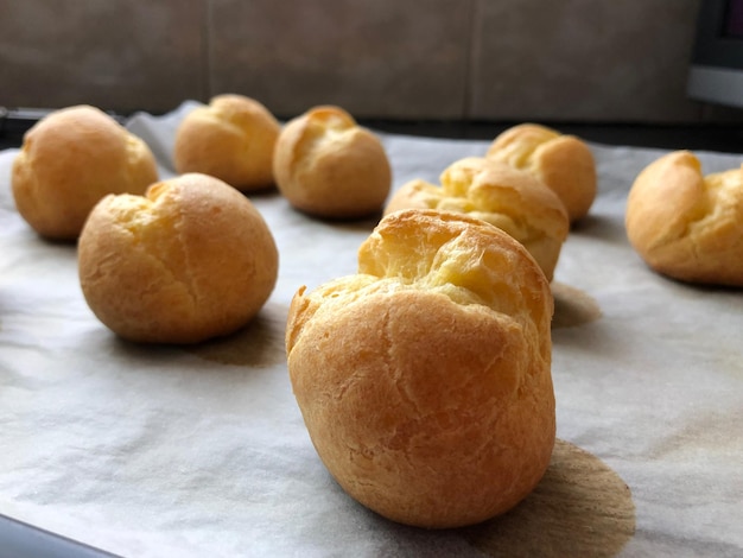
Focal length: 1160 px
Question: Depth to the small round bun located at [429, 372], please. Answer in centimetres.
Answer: 23.4

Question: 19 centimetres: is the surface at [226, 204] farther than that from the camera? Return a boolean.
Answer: True

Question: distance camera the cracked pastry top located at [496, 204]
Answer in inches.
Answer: 13.4

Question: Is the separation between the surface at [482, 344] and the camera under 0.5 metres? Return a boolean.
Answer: True

